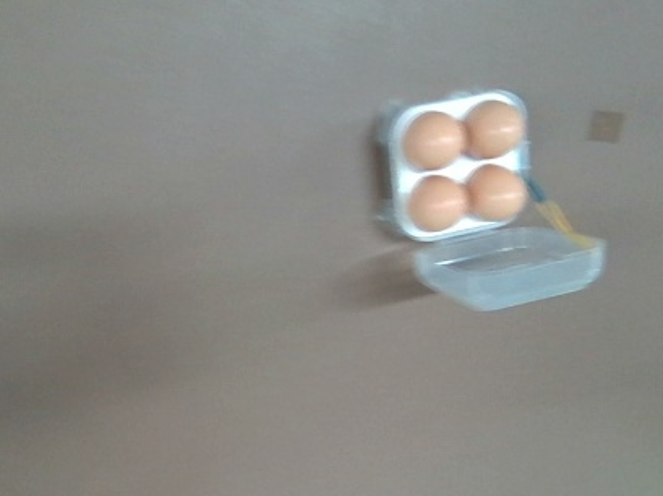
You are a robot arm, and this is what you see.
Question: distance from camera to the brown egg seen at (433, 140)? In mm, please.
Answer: Estimated at 444mm.

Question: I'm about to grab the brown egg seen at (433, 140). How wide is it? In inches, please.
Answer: 1.7in or so.

